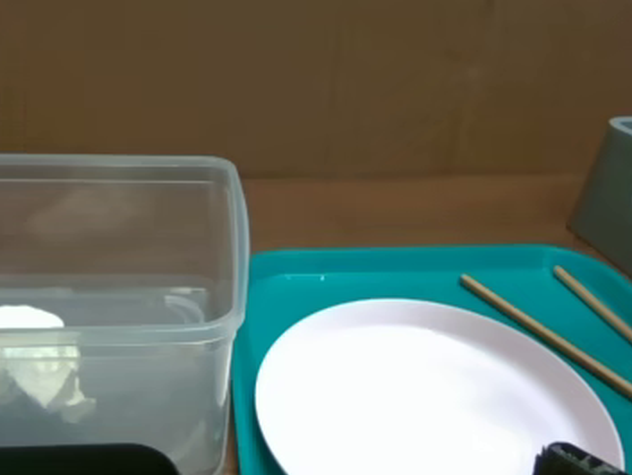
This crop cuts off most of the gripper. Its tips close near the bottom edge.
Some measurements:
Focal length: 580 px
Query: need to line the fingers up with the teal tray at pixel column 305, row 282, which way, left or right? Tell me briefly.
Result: That's right.
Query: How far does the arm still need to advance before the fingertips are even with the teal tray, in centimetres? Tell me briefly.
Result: It's 31.8 centimeters.
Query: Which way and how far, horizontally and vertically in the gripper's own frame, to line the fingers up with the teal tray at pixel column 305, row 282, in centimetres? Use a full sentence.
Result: The gripper should go 3.6 centimeters to the right and 13.7 centimeters down.
